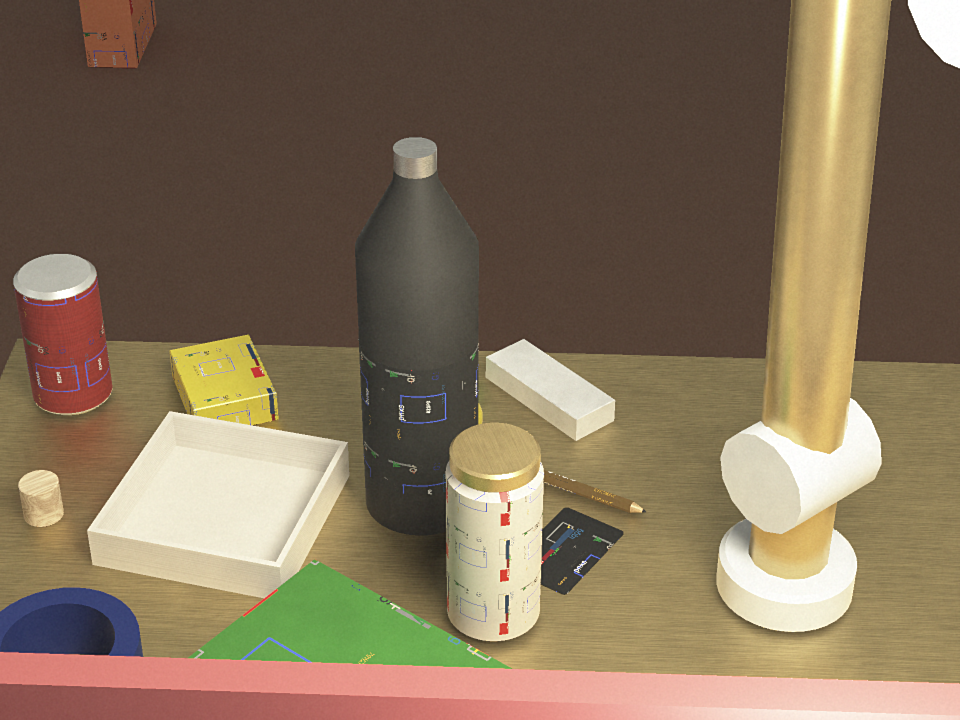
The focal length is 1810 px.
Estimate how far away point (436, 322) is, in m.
1.27
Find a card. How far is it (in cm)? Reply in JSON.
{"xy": [573, 548], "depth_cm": 137.1}
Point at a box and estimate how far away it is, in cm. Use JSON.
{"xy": [224, 381], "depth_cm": 149.8}
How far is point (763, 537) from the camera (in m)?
1.28
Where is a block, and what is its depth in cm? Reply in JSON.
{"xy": [550, 389], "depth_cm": 150.0}
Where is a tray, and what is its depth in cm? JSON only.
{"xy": [220, 505], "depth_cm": 140.7}
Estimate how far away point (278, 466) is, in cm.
144.7
